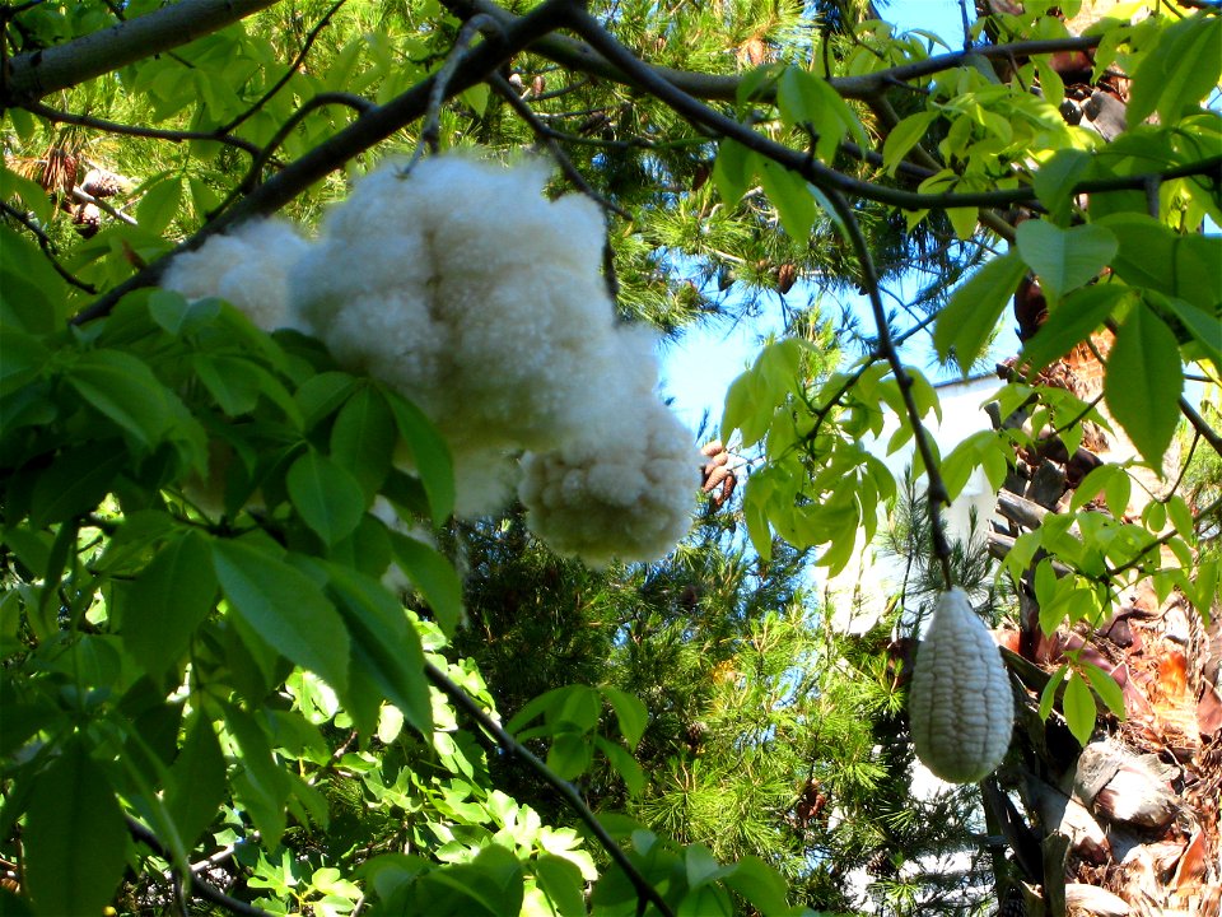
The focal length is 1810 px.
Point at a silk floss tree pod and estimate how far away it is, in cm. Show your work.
Pixel: (959, 696)
Edges: (954, 589), (964, 782)
Size in the image = √((964 - 954)² + (782 - 589)²) = 193 px
Physical size ≈ 15.1 cm
Distance from the camera = focal length × physical size / size in the image = 1810 × 15.1 / 193 = 141.6 cm
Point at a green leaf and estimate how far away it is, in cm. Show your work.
Pixel: (383, 643)
Edges: (337, 564), (429, 732)
Size in the image = √((429 - 337)² + (732 - 564)²) = 192 px
Physical size ≈ 11.1 cm
Distance from the camera = focal length × physical size / size in the image = 1810 × 11.1 / 192 = 104.6 cm
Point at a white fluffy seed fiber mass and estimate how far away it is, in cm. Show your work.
Pixel: (483, 343)
Edges: (269, 220), (693, 499)
Size in the image = √((693 - 269)² + (499 - 220)²) = 508 px
Physical size ≈ 33.4 cm
Distance from the camera = focal length × physical size / size in the image = 1810 × 33.4 / 508 = 119.0 cm
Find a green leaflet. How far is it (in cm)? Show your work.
Pixel: (1144, 382)
Edges: (1141, 305), (1153, 466)
Size in the image = √((1153 - 1141)² + (466 - 305)²) = 161 px
Physical size ≈ 10.3 cm
Distance from the camera = focal length × physical size / size in the image = 1810 × 10.3 / 161 = 115.8 cm
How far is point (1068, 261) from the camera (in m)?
1.141
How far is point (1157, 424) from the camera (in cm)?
114.7
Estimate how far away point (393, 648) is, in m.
1.043
